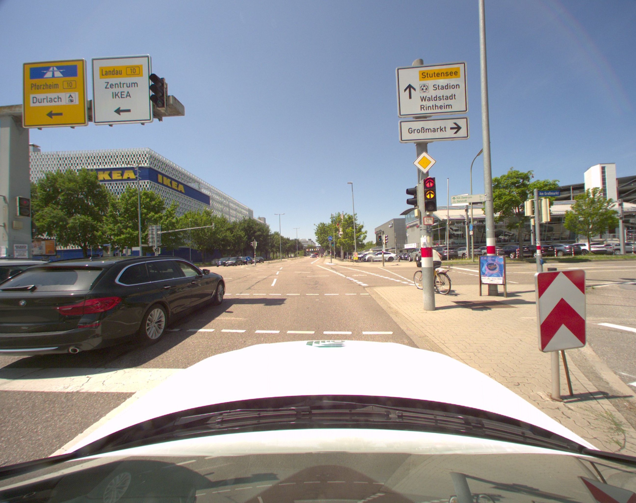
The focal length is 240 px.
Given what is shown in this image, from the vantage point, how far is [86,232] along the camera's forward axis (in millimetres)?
42255

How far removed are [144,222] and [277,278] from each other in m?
43.2

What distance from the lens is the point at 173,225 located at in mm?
48611

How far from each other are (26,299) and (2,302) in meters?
0.20

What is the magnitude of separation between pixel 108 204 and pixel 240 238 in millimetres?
29361

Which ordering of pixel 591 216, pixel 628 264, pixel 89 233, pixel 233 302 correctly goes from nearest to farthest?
pixel 233 302, pixel 628 264, pixel 591 216, pixel 89 233

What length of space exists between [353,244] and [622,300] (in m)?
26.8

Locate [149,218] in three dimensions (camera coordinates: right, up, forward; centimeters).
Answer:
(-3193, 576, 4384)

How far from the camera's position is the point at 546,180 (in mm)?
18629

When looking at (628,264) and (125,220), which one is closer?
(628,264)

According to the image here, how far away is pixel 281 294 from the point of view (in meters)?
8.63

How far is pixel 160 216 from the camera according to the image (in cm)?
4445

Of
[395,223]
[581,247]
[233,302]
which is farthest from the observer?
[395,223]

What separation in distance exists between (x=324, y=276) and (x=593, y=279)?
1200cm

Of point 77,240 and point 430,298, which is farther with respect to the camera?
point 77,240

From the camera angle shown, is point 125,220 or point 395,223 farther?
point 395,223

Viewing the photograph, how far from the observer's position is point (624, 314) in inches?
201

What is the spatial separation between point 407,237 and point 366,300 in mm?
72359

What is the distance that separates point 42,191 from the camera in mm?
43892

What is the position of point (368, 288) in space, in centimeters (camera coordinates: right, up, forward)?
(184, -152, 953)

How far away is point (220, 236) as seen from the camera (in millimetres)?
54192

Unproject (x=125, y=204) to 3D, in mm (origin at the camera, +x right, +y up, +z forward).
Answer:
(-36206, 8286, 43791)

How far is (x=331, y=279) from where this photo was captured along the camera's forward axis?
1261 centimetres
